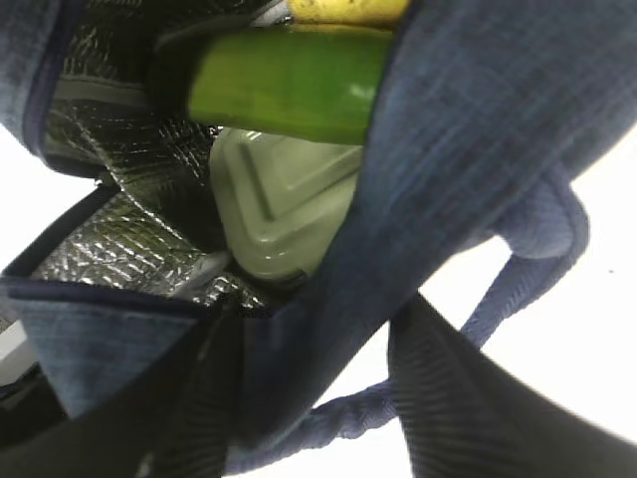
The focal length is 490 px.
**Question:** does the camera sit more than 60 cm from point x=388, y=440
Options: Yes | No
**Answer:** No

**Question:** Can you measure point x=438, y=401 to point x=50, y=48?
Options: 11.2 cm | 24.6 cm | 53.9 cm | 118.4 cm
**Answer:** 11.2 cm

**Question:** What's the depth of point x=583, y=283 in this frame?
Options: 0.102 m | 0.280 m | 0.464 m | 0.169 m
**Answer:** 0.280 m

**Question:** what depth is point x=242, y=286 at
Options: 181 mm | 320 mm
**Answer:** 181 mm

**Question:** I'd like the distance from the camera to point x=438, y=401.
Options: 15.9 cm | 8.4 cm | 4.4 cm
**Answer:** 8.4 cm

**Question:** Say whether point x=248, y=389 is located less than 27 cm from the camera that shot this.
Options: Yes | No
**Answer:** Yes

